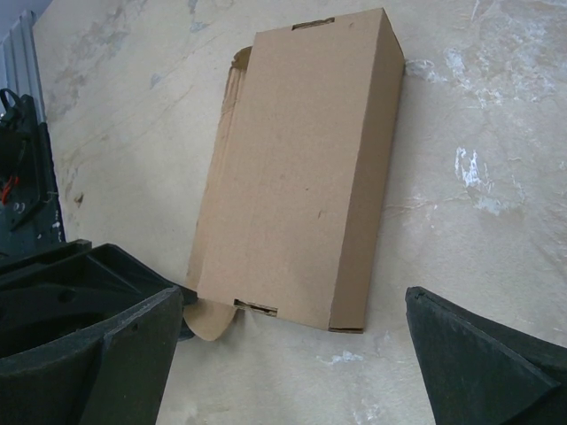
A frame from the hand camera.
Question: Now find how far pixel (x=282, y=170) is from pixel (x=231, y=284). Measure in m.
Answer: 0.072 meters

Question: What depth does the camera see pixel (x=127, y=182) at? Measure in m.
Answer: 0.392 meters

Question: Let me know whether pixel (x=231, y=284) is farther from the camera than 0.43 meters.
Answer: no

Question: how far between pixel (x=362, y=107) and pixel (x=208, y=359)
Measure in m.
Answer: 0.207 meters

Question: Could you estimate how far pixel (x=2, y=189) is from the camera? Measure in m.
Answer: 0.512 meters

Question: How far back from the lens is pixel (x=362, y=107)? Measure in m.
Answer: 0.205 meters

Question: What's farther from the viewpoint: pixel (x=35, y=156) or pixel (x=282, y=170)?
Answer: pixel (x=35, y=156)

